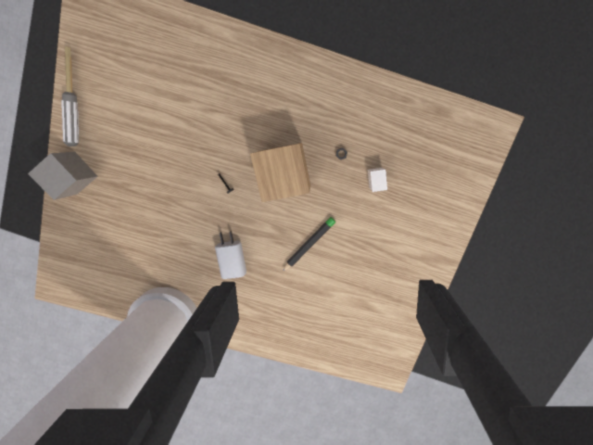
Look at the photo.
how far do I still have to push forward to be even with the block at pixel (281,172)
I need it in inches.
8.6
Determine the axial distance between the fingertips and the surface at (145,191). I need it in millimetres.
269
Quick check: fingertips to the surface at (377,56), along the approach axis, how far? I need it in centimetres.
28.0
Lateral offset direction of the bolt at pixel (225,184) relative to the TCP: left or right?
left
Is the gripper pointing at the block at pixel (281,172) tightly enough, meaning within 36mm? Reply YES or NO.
NO
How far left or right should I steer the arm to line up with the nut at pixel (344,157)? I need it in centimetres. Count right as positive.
2.2
